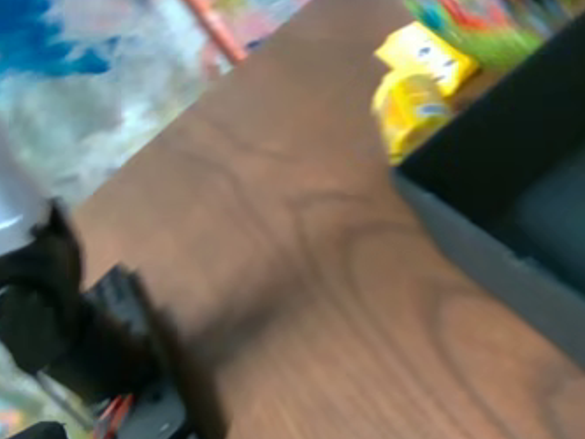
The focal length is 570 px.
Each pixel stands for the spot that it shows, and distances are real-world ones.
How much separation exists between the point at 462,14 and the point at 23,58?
33.14 inches

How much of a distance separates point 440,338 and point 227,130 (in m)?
0.511

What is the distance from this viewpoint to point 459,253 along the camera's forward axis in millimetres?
313

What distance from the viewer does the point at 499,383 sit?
0.901 feet

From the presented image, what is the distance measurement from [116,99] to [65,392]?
2.804ft

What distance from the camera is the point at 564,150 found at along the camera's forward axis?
1.155 ft

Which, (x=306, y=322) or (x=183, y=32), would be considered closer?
(x=306, y=322)

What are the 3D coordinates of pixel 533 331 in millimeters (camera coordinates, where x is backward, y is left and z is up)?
(-283, -125, -58)

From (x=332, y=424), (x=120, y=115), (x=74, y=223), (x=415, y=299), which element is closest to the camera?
(x=332, y=424)

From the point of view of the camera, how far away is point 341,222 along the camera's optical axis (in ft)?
1.504

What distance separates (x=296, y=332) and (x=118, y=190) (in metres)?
0.540

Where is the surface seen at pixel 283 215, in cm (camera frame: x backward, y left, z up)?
(-52.0, 0.6, 0.3)

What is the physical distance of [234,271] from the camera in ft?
1.662

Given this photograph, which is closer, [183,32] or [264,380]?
[264,380]

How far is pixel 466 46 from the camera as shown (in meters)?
0.492

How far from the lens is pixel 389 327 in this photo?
34.7 centimetres

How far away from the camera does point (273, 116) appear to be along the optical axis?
0.706 m

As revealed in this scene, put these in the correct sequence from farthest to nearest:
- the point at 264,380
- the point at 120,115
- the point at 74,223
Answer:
the point at 120,115 > the point at 74,223 > the point at 264,380

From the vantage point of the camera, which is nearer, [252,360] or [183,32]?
[252,360]

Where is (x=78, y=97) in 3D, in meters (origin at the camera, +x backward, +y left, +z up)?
(-1.126, 0.400, 0.228)

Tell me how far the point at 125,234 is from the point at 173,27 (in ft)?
1.952

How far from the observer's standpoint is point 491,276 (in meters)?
0.281

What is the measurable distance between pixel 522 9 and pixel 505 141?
138 mm
